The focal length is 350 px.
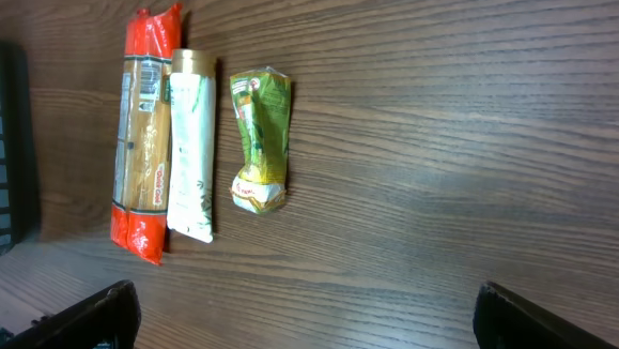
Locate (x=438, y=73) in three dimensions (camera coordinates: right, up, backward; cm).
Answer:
(11.5, 9.0, -30.8)

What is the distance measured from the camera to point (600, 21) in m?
0.26

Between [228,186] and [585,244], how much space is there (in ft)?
1.11

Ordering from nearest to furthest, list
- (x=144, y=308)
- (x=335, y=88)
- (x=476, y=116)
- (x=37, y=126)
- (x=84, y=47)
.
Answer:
(x=476, y=116) < (x=335, y=88) < (x=144, y=308) < (x=84, y=47) < (x=37, y=126)

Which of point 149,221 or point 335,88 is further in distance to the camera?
point 149,221

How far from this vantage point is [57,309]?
54.4 centimetres

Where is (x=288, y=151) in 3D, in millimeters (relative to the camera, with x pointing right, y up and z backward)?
(-23, 25, -369)

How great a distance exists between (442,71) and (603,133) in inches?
5.09

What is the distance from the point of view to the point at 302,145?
1.193 feet

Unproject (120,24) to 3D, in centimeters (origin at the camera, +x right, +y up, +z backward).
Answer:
(-25.9, 20.5, -46.5)

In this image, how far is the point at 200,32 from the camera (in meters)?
0.41

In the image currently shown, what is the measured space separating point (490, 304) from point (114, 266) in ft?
1.71

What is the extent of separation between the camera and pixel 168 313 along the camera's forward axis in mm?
447

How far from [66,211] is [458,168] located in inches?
21.82

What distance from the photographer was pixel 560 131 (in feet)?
0.90

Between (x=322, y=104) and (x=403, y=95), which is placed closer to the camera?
(x=403, y=95)

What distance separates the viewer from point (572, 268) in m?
0.27

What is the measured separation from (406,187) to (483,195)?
6.4 centimetres

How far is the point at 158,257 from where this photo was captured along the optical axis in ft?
1.39

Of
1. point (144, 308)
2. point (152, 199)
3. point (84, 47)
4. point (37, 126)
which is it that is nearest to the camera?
point (152, 199)

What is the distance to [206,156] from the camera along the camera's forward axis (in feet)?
1.27

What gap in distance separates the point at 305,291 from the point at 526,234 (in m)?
0.21

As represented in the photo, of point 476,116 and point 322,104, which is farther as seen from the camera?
point 322,104
